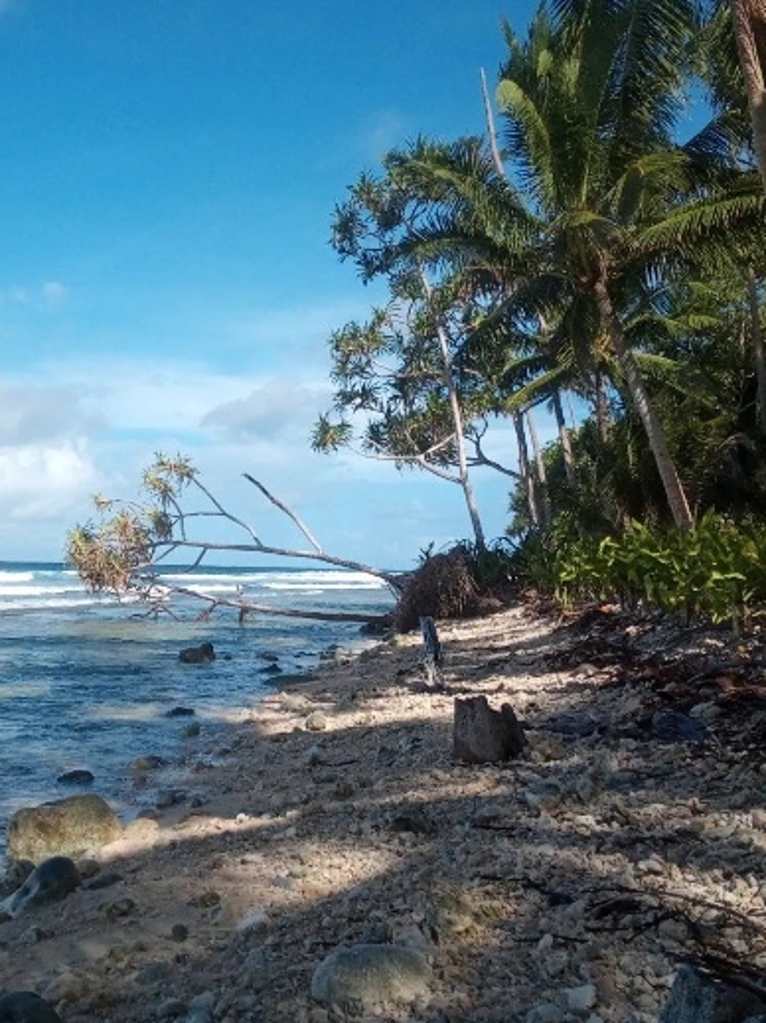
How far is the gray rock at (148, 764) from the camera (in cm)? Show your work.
Opposite edges: (130, 765), (165, 761)
True span ≈ 36.0 cm
Apparent span = √((165 - 130)² + (765 - 761)²) = 35 px
Focal length ≈ 870 px
Distance from the camera = focal length × true span / apparent span = 870 × 36.0 / 35 = 894.9 cm
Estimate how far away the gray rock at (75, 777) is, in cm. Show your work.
Opposite edges: (57, 777), (94, 777)
True span ≈ 35.3 cm
Apparent span = 94 - 57 = 37 px
Distance from the camera = focal length × true span / apparent span = 870 × 35.3 / 37 = 830.0 cm
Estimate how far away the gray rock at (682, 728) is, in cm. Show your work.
Opposite edges: (650, 729), (706, 729)
True span ≈ 35.2 cm
Apparent span = 706 - 650 = 56 px
Distance from the camera = focal length × true span / apparent span = 870 × 35.2 / 56 = 546.9 cm
